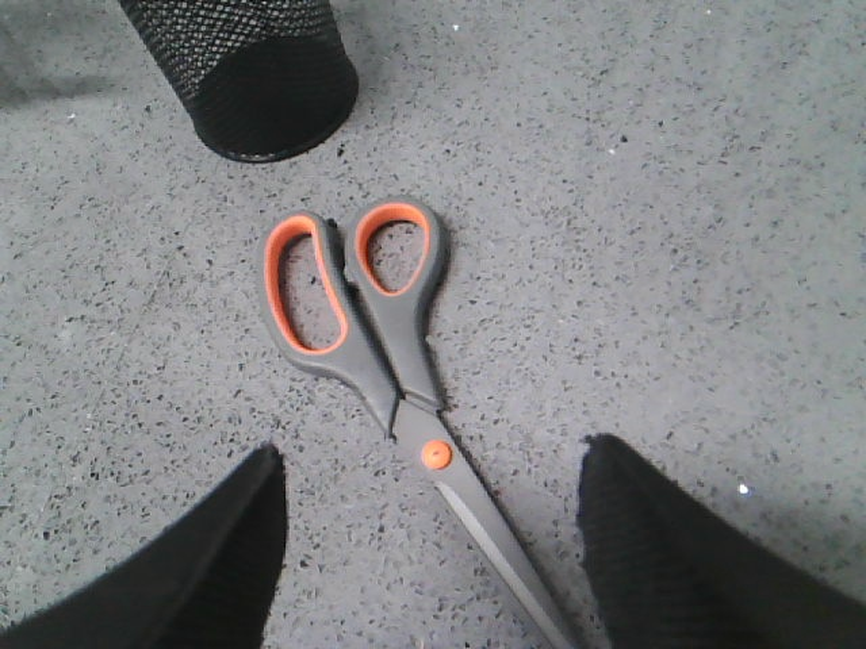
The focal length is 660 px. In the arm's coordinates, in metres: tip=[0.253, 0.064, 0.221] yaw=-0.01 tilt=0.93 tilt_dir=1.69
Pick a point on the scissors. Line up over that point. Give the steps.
Scissors: pixel (380, 357)
Going straight down, the gripper lands at: (504, 588)
Error right in the picture ≈ -0.038 m
Error up in the picture ≈ 0.080 m
Picture right, in the arm's axes = (cos(yaw), sin(yaw)) = (cos(-0.01), sin(-0.01)) = (1.000, -0.010)
Picture up, in the arm's axes = (-sin(yaw), cos(yaw)) = (0.010, 1.000)
Move = error right × picture right + error up × picture up = -0.038 × (1.000, -0.010) + 0.080 × (0.010, 1.000) = (-0.037, 0.080) m
Target = tip + move = (0.253, 0.064) + (-0.037, 0.080) = (0.216, 0.144) m
Distance to move = √((-0.037)² + 0.080²) = 0.088 m
Lined up to begin with (within 0.02 m)? 0.088 ≥ 0.02, so no
